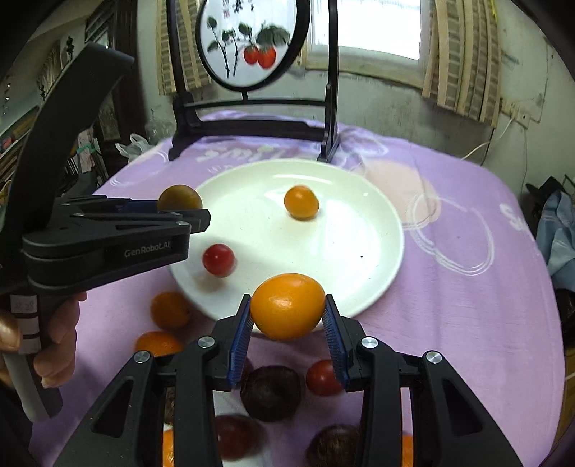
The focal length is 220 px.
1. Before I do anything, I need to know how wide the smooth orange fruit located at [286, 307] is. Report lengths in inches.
around 1.4 inches
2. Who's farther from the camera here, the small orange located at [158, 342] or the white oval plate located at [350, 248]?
the white oval plate
